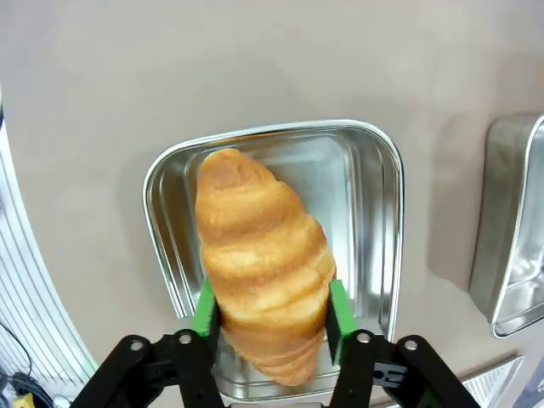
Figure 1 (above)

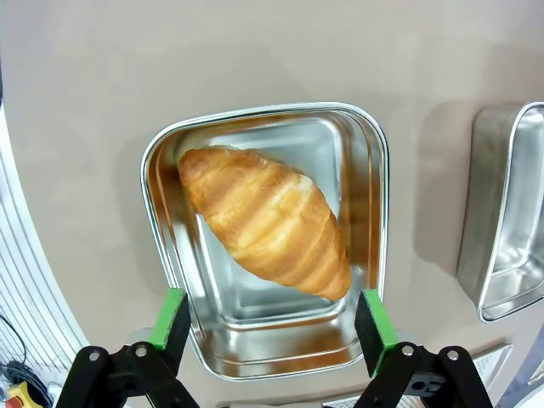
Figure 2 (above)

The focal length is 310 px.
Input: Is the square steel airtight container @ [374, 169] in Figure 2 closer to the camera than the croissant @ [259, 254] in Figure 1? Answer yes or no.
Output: No.
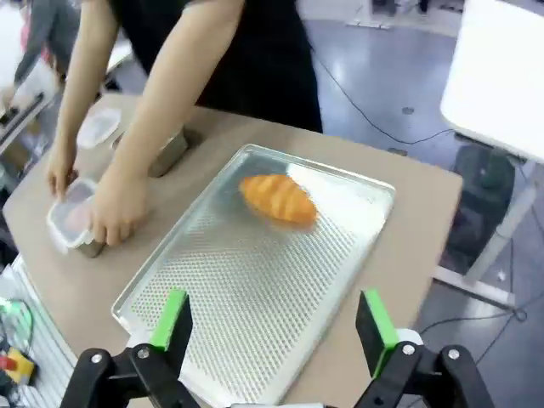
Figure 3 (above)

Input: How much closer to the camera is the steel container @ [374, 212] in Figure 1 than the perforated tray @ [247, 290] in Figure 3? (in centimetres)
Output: 24.7
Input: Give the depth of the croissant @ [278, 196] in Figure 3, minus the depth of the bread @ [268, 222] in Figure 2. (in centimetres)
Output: 28.7
